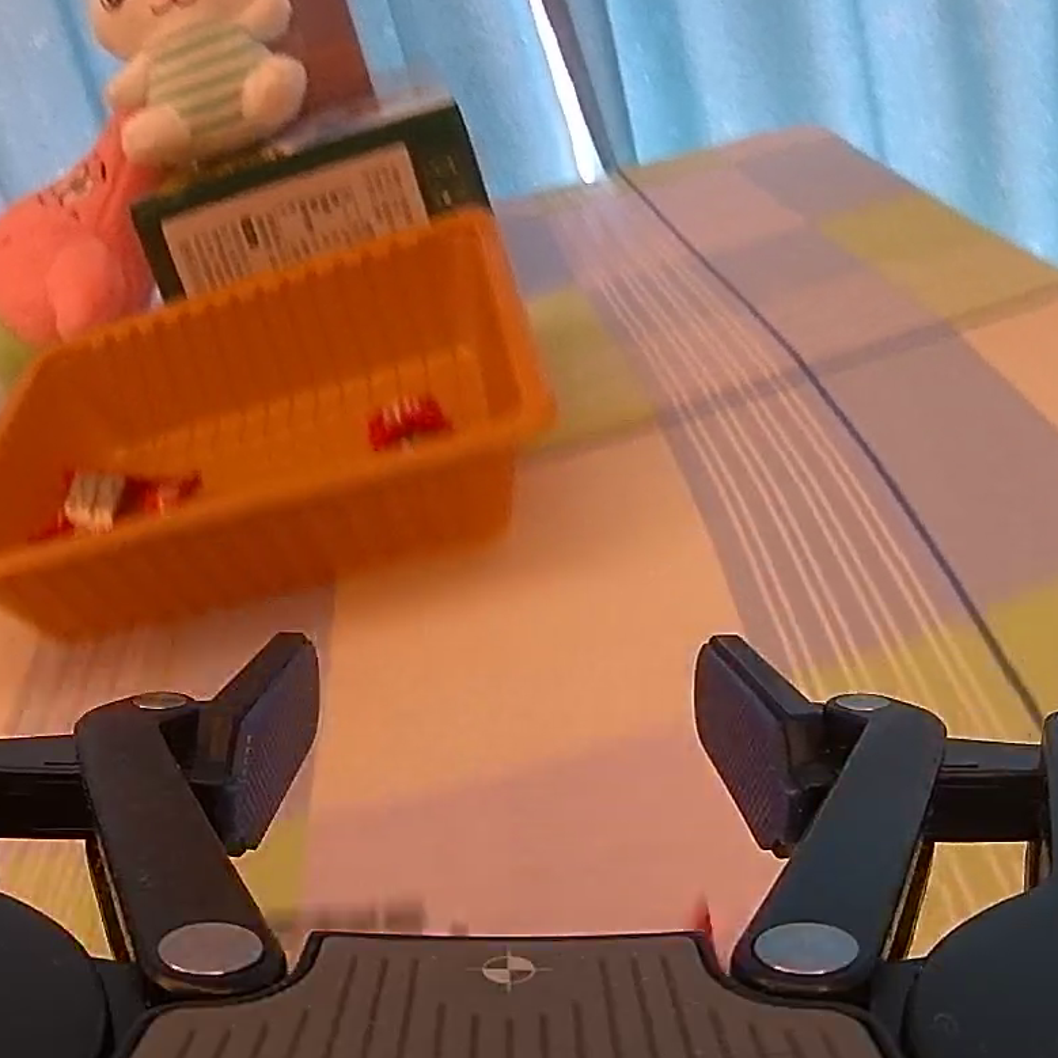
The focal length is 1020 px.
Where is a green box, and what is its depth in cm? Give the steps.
Position in the image: (355, 174)
Endpoints: (141, 241), (469, 139)
Apparent size = sqrt((469 - 141)^2 + (241 - 139)^2) = 343 px
Real size: about 20.0 cm
Distance = focal length * real size / apparent size = 1020 * 20.0 / 343 = 59.5 cm
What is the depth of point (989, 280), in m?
0.47
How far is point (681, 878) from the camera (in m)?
0.24
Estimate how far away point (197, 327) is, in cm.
52.6
